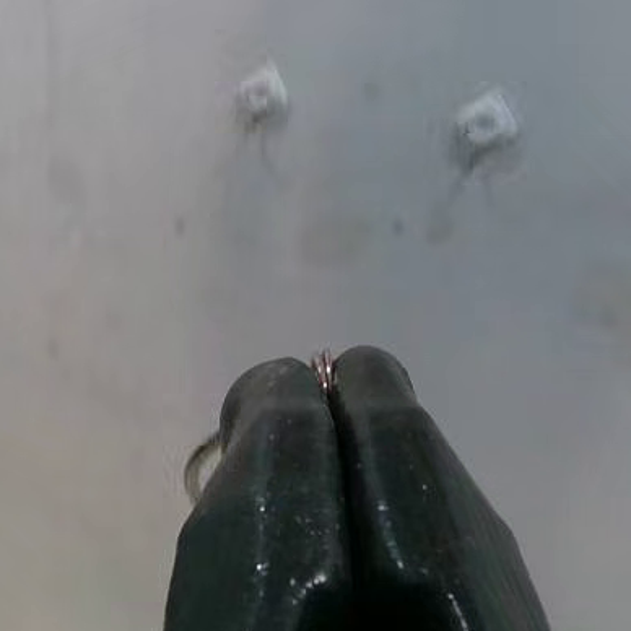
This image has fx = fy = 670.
Query: Check whether the width of the square white plastic wall hook @ x=261, y=91 is under 2.4 cm. Write 1 for yes and 0 for no.
Result: 0
